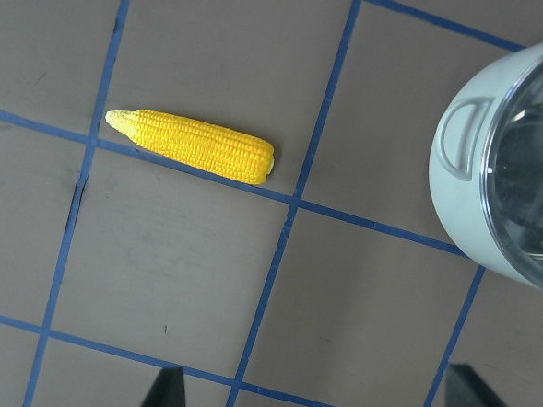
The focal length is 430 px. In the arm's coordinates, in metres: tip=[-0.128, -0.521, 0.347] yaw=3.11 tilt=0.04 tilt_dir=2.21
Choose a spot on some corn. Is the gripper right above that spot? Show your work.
Corn: pixel (221, 151)
Spot straight below the gripper: (281, 231)
Gap right in the picture ≈ -0.063 m
Gap up in the picture ≈ 0.092 m
Picture right, in the arm's axes = (cos(yaw), sin(yaw)) = (cos(3.11), sin(3.11)) = (-1.000, 0.032)
Picture up, in the arm's axes = (-sin(yaw), cos(yaw)) = (-0.032, -1.000)
Move = gap right × picture right + gap up × picture up = -0.063 × (-1.000, 0.032) + 0.092 × (-0.032, -1.000) = (0.060, -0.094) m
New position = tip + move = (-0.128, -0.521) + (0.060, -0.094) = (-0.068, -0.615) m
Length of the move = √(0.060² + (-0.094)²) = 0.112 m
Lined up (within 0.02 m)? 0.112 ≥ 0.02, so no
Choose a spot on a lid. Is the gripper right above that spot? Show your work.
Lid: pixel (526, 161)
Spot straight below the gripper: (281, 231)
Gap right in the picture ≈ 0.260 m
Gap up in the picture ≈ 0.079 m
Picture right, in the arm's axes = (cos(yaw), sin(yaw)) = (cos(3.11), sin(3.11)) = (-1.000, 0.032)
Picture up, in the arm's axes = (-sin(yaw), cos(yaw)) = (-0.032, -1.000)
Move = gap right × picture right + gap up × picture up = 0.260 × (-1.000, 0.032) + 0.079 × (-0.032, -1.000) = (-0.263, -0.071) m
New position = tip + move = (-0.128, -0.521) + (-0.263, -0.071) = (-0.391, -0.592) m
Length of the move = √((-0.263)² + (-0.071)²) = 0.272 m
Lined up (within 0.02 m)? 0.272 ≥ 0.02, so no
